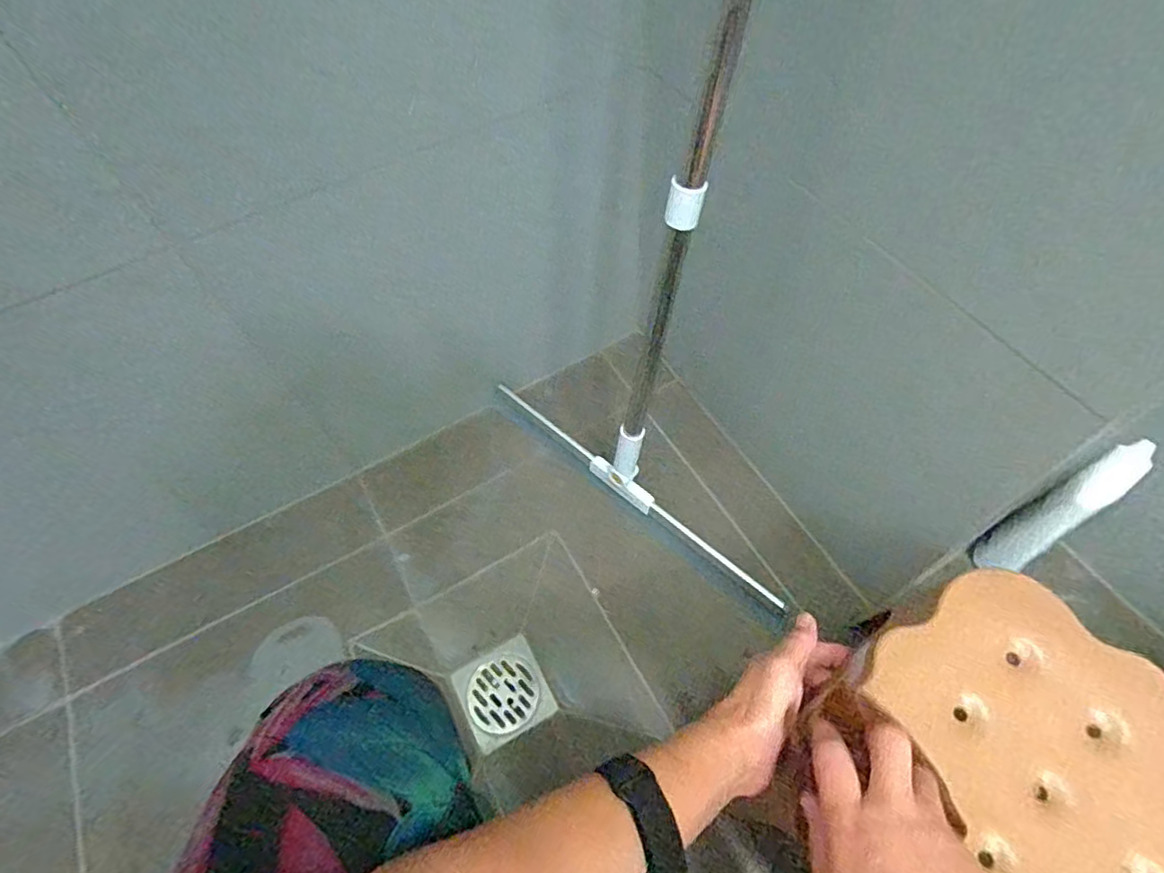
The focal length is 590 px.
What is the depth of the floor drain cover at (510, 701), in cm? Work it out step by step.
Edge pixels: (464, 717), (543, 673)
Physical size ≈ 10.6 cm
Size in pixels = sqrt((543 - 464)^2 + (717 - 673)^2) = 90 px
Distance from the camera = focal length * physical size / size in pixels = 590 * 10.6 / 90 = 69.5 cm
